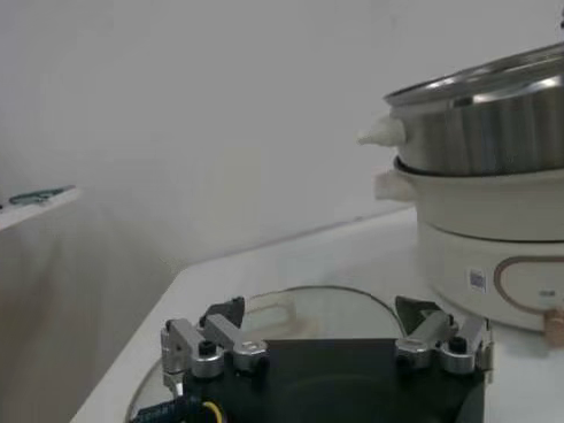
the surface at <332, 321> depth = 422mm
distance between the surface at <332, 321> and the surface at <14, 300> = 746mm
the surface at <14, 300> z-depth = 822mm
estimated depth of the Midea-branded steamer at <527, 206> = 273mm
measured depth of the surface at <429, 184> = 336mm
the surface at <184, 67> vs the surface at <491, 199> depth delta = 379mm
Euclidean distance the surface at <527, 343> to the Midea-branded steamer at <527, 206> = 119mm
